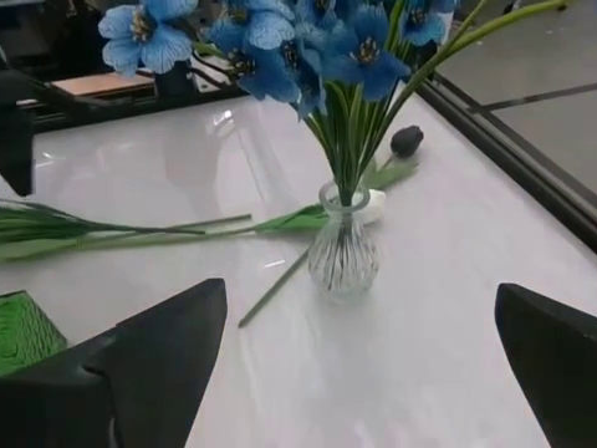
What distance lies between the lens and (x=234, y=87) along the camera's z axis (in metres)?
0.644

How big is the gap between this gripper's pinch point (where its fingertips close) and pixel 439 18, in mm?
122

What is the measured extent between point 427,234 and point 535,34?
342.2 centimetres

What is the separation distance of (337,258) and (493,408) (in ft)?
0.519

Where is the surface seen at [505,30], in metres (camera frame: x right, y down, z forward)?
(1.639, -1.531, 3.049)

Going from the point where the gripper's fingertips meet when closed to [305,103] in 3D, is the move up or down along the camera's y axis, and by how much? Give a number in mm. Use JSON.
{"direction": "up", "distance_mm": 71}

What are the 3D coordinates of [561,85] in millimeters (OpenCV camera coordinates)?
(1644, -867, 2381)

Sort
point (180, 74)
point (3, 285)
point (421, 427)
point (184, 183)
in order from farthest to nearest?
1. point (180, 74)
2. point (184, 183)
3. point (3, 285)
4. point (421, 427)

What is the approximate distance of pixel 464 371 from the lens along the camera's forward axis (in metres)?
0.303

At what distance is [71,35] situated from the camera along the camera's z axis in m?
2.453

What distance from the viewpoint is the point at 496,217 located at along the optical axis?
1.379 feet

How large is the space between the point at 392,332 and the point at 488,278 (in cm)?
11.2

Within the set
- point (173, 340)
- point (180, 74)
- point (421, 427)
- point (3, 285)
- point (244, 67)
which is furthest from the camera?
point (180, 74)

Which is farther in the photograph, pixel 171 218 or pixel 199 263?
pixel 171 218

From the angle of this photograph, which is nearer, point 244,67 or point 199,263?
point 244,67

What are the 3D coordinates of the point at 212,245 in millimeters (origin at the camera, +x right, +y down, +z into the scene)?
(-88, 22, 420)

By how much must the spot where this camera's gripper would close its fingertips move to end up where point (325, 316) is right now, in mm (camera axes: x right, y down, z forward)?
(5, 62, 241)

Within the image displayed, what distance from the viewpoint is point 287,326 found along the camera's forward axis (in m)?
0.345

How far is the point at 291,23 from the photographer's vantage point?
0.506 feet

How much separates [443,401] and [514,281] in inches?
5.53

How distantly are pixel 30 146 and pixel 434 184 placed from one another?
0.407 metres

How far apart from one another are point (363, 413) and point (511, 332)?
22.3 cm

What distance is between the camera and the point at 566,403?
76mm

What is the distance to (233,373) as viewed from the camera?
1.042ft

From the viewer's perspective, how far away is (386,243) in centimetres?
40.5

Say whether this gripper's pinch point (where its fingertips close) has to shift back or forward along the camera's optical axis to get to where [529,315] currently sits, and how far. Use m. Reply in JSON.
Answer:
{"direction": "back", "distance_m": 0.021}
